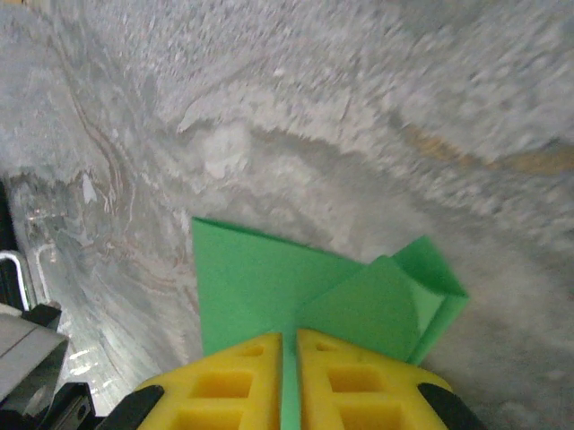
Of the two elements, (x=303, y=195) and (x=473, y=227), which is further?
(x=303, y=195)

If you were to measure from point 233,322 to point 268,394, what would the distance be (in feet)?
0.17

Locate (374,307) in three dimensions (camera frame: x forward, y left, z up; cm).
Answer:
(7.2, -1.8, -1.9)

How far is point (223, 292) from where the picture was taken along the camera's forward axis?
114 mm

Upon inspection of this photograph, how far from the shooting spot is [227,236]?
0.351ft

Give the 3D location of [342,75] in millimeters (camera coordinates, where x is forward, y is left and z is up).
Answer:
(74, -11, 30)

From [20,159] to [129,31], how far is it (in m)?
0.26

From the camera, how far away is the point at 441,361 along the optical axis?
0.07 metres

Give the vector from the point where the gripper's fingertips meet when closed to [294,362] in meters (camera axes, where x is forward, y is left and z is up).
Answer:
(0.004, -0.001, -0.006)

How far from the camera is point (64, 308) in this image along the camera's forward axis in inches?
11.59

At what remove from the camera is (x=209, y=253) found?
0.12 metres

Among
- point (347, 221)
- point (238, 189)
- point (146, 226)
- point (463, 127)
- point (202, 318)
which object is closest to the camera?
point (463, 127)

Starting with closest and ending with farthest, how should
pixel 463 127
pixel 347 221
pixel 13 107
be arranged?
1. pixel 463 127
2. pixel 347 221
3. pixel 13 107

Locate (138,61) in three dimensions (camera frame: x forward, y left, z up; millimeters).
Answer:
(135, 58, 60)

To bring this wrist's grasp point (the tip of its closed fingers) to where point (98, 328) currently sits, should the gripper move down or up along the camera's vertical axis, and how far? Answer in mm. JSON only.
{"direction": "down", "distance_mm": 41}

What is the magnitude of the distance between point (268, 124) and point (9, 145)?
37.4 cm

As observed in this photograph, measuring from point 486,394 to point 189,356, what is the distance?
116mm

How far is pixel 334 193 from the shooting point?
8.1 centimetres

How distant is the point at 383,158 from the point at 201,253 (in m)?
0.07

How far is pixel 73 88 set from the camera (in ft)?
0.63

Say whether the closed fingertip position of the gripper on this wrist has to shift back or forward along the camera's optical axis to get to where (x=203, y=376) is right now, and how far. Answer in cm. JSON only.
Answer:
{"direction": "back", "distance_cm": 2.5}

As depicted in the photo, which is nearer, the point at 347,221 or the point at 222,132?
the point at 347,221

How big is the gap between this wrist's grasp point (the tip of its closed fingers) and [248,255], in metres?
0.03

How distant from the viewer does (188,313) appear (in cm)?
14.0

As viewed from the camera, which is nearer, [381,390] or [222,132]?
[381,390]

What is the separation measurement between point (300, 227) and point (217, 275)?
0.130ft

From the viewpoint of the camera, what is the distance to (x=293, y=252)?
0.09 meters
